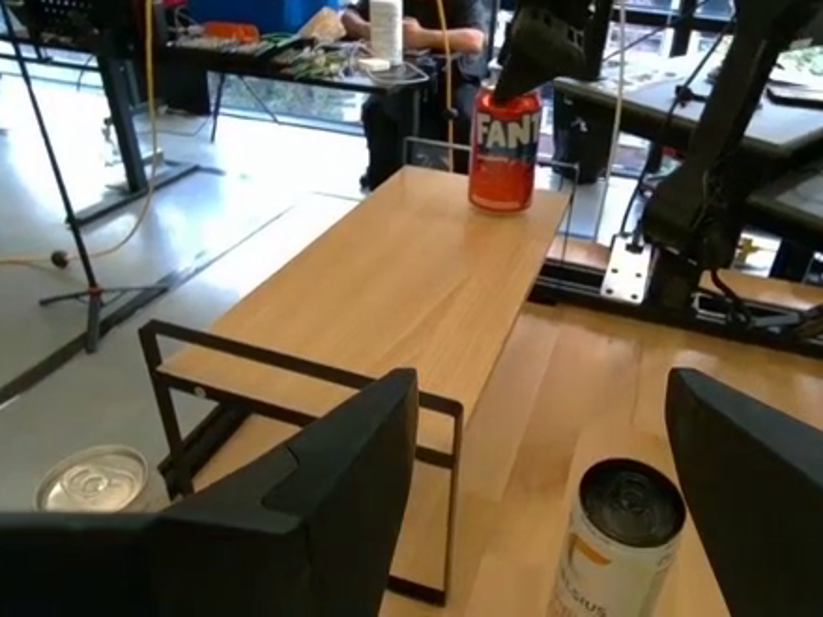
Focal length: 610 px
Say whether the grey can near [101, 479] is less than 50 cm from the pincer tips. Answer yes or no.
yes
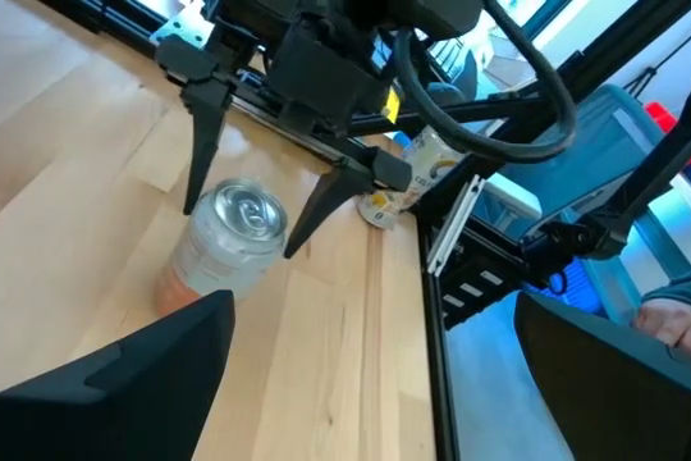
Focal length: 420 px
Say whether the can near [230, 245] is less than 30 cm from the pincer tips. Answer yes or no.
yes
